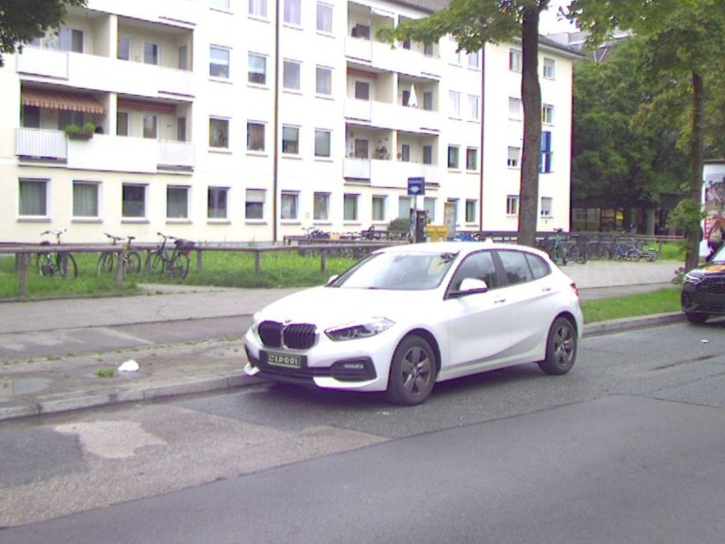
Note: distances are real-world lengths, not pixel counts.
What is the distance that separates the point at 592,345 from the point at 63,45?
86.0 feet

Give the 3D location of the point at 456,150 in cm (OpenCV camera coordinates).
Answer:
(524, -676, 5059)

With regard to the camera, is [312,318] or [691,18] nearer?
[312,318]

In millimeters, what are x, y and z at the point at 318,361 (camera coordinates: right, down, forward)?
(-405, 766, 7764)

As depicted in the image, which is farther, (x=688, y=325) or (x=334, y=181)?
(x=334, y=181)

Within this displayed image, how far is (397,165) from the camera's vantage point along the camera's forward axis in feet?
149

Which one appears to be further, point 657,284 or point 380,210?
point 380,210

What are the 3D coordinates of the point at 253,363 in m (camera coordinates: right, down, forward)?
(-1.09, 0.87, 8.58)

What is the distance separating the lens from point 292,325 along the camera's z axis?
791 cm

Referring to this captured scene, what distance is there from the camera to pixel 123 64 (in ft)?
105

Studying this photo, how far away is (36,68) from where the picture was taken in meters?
29.3

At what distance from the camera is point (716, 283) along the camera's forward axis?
15.6 m

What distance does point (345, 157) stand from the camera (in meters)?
42.4

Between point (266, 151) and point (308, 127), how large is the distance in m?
2.90

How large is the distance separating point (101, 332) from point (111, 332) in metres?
0.14

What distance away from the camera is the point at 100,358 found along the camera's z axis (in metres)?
9.24

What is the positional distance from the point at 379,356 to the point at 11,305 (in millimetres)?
7443

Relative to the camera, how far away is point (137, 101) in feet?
112

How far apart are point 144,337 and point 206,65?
26664mm

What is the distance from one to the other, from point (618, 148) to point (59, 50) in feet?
146

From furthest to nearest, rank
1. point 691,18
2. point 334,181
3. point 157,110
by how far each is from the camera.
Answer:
point 334,181
point 157,110
point 691,18

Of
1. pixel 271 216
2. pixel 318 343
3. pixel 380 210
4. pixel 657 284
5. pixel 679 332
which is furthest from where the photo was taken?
pixel 380 210

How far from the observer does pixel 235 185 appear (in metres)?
37.0
